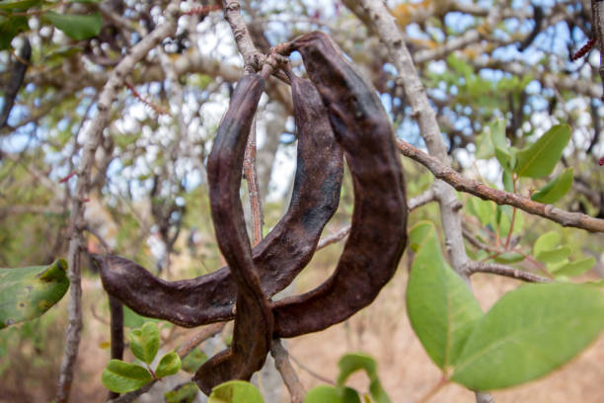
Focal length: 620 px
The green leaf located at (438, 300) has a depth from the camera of 245 mm.
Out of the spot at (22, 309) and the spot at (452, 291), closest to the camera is the spot at (452, 291).
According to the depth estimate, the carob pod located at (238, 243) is 254 mm from the camera.
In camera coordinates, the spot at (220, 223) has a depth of 253 mm.
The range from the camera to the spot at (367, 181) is 259 mm.
